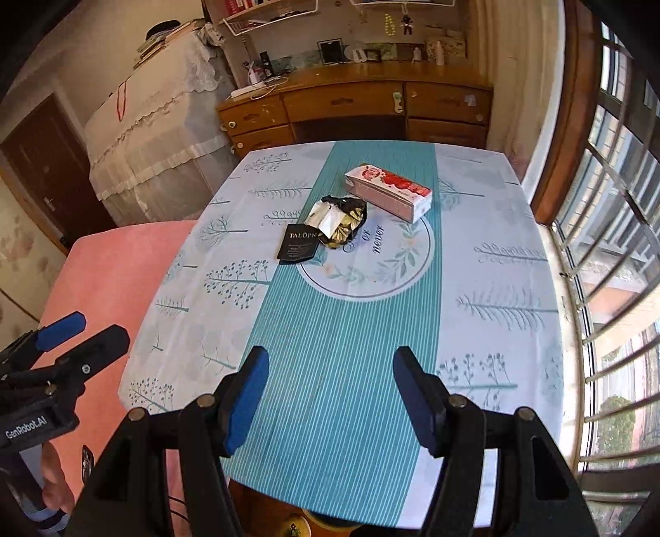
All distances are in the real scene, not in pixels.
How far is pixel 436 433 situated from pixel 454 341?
219mm

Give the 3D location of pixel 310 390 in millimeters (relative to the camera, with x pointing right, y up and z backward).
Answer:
(-22, -117, -261)

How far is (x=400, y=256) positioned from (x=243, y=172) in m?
0.44

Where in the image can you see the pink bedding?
(111,273)

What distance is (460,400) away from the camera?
0.07 m

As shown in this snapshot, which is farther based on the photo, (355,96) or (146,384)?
(355,96)

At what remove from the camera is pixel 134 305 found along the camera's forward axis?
56.9 cm

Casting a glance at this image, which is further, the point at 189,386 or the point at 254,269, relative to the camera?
the point at 254,269

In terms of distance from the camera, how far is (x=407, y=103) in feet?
2.41

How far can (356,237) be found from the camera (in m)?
0.36

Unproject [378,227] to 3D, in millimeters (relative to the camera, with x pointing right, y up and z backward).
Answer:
(70, 85, -363)

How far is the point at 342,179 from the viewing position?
44.3 cm

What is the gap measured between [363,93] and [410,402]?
3.302 feet

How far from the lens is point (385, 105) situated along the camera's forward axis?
0.77 meters

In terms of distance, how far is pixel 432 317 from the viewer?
10.95 inches

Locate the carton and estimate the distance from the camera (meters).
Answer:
[390, 192], 0.340 meters

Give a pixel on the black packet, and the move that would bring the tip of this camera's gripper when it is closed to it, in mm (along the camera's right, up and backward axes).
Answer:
(299,244), offset (-47, 96, -236)

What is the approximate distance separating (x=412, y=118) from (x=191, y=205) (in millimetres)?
1296

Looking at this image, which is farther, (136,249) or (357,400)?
(136,249)

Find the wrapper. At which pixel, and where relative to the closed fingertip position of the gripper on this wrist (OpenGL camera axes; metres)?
(340, 221), offset (0.012, 0.121, -0.202)

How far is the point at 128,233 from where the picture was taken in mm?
808
